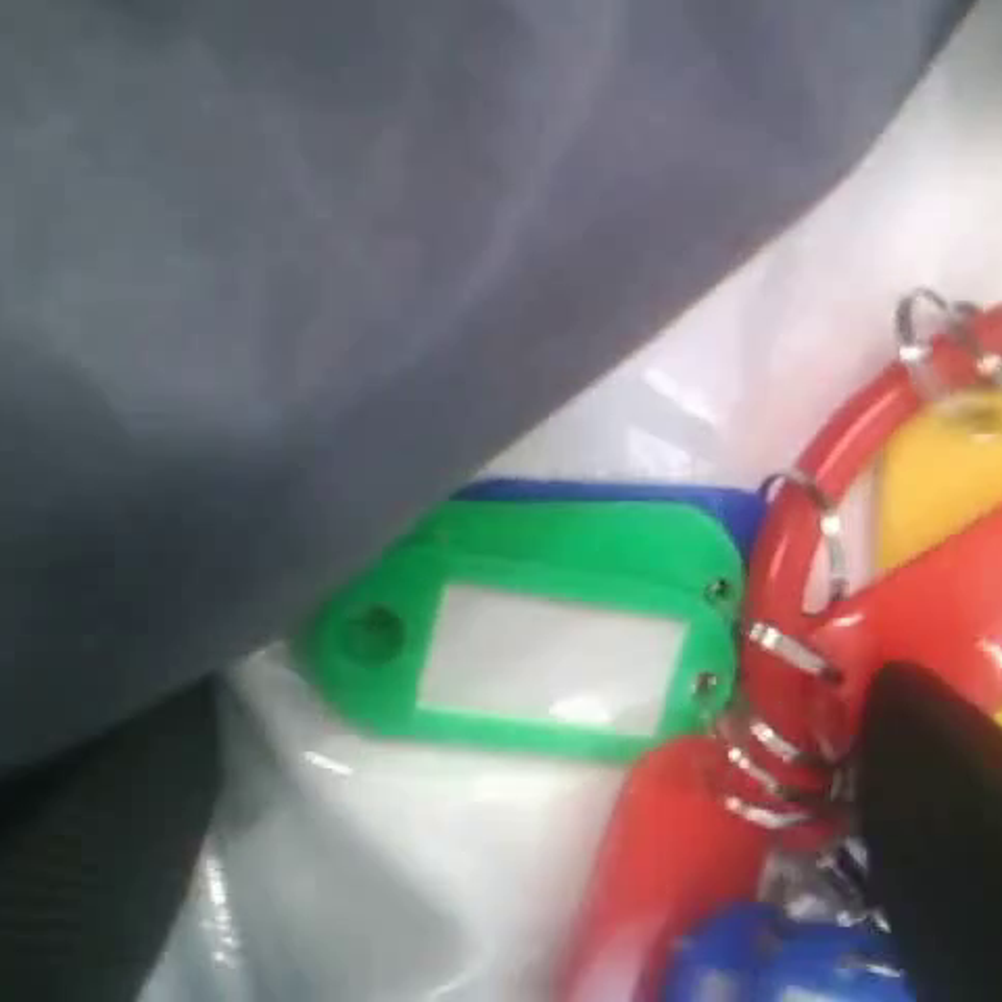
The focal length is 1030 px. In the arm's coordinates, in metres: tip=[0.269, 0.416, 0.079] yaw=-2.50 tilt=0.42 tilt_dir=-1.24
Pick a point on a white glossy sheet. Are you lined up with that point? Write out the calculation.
White glossy sheet: pixel (403, 898)
Spot straight below the gripper: (541, 729)
Offset right in the picture ≈ -0.017 m
Offset up in the picture ≈ -0.012 m
Picture right, in the arm's axes = (cos(yaw), sin(yaw)) = (cos(-2.50), sin(-2.50)) = (-0.801, -0.598)
Picture up, in the arm's axes = (-sin(yaw), cos(yaw)) = (0.598, -0.801)
Move = offset right * picture right + offset up * picture up = -0.017 * (-0.801, -0.598) + (-0.012) * (0.598, -0.801) = (0.006, 0.020) m
Goal = tip + move = (0.269, 0.416) + (0.006, 0.020) = (0.275, 0.436) m
Length of the move = sqrt(0.006^2 + 0.020^2) = 0.021 m
Lined up (within 0.02 m)? 0.021 >= 0.02, so no
